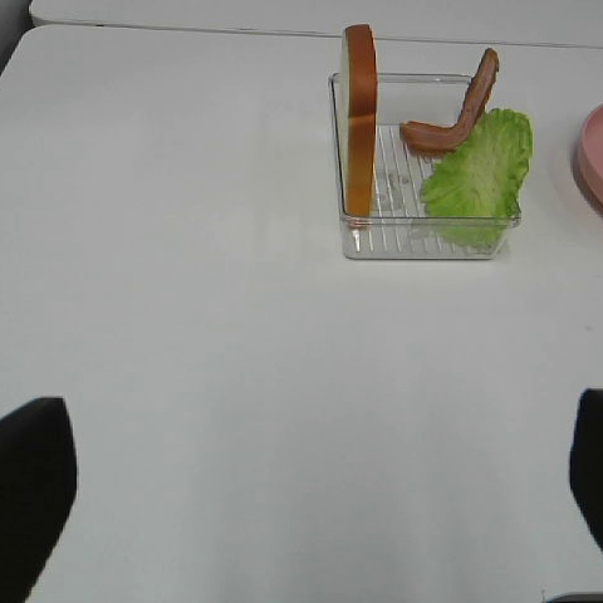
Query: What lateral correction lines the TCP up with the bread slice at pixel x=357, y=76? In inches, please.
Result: Roughly 1.1 in to the right for the bread slice at pixel x=357, y=76.
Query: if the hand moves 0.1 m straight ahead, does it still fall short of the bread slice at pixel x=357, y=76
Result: Yes
